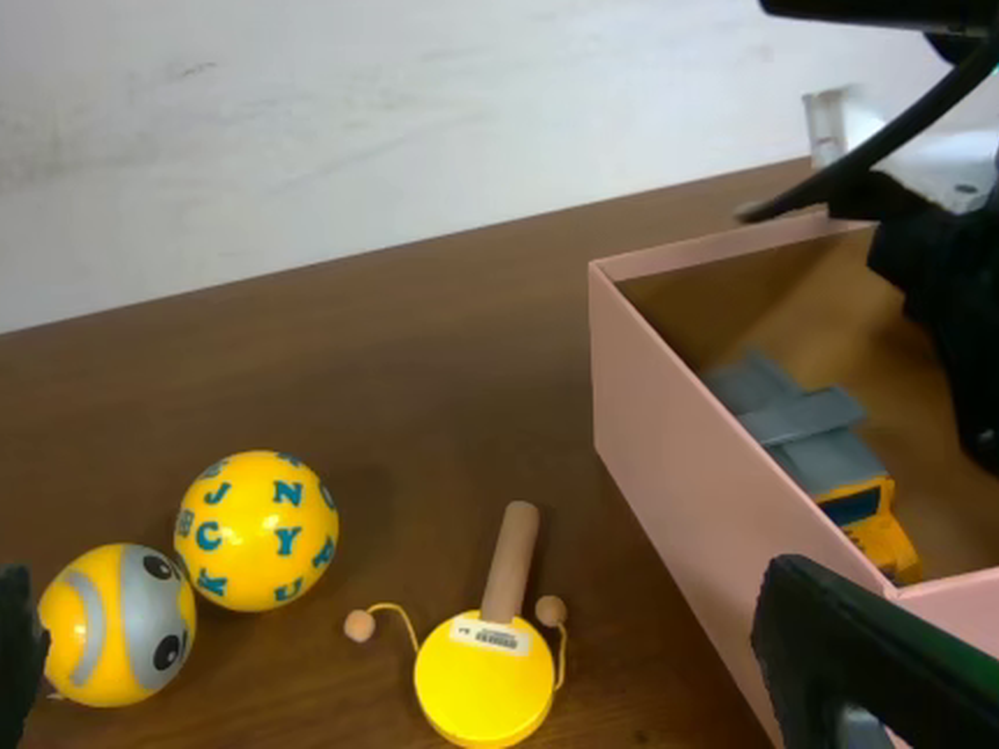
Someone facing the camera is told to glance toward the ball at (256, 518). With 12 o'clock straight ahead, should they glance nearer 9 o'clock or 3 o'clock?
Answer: 3 o'clock
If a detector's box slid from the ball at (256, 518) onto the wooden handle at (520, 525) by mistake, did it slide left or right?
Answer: right
